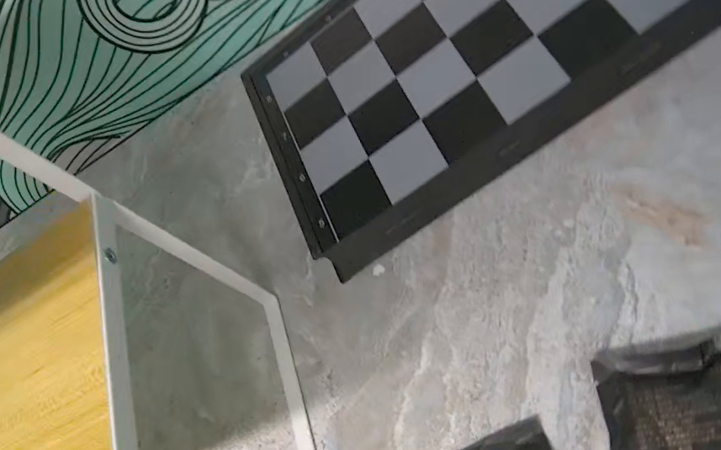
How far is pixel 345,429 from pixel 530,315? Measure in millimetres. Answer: 129 millimetres
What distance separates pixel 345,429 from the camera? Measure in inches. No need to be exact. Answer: 13 inches
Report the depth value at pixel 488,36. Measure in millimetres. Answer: 376 millimetres
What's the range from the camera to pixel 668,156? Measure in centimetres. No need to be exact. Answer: 34 centimetres
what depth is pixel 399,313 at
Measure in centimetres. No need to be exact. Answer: 36 centimetres
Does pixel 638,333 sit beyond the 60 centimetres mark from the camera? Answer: nope
